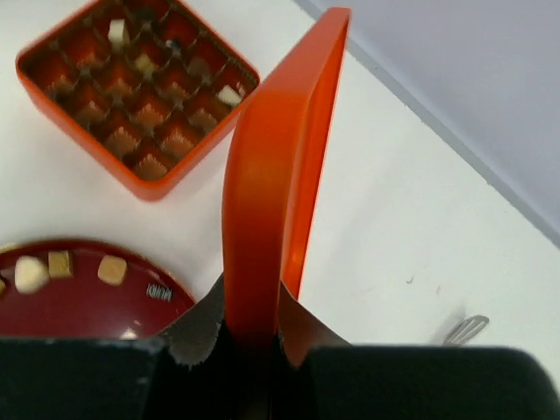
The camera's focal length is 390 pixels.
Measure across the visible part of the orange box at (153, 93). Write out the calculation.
Physical size ≈ 18.7 cm
Edges: (69, 18), (212, 147)
Size in pixels = √((212 − 69)² + (147 − 18)²) = 193 px
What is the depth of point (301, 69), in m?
0.092
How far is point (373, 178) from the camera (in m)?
0.501
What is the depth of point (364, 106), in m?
0.520
